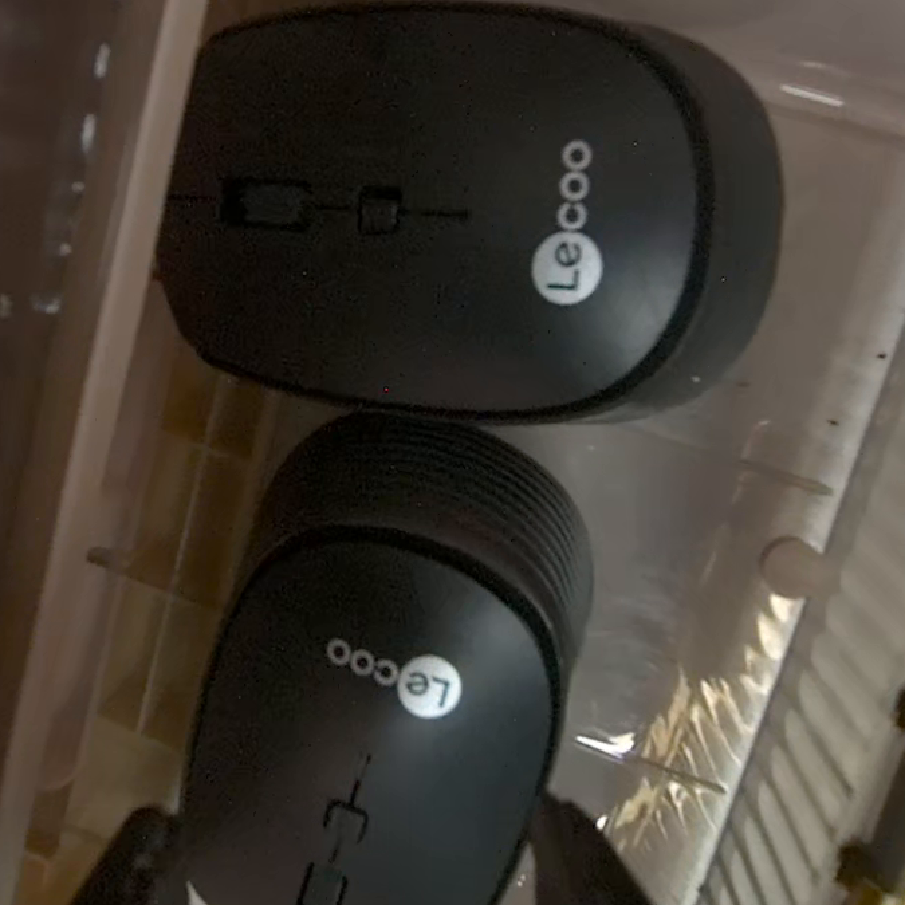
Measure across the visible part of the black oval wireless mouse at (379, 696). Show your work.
Physical size ~ 5.5 cm
Opposite edges: (217, 646), (552, 750)
Size in the image = sqrt((552 - 217)**2 + (750 - 646)**2) = 351 px
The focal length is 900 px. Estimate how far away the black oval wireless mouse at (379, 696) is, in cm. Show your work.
Depth = focal length * physical size / size in the image = 900 * 5.5 / 351 = 14.1 cm
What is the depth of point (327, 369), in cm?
14.4
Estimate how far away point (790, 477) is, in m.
0.16
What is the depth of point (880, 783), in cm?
12.4
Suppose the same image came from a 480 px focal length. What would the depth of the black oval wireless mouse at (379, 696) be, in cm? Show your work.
Depth = focal length * physical size / size in the image = 480 * 5.5 / 351 = 7.5 cm
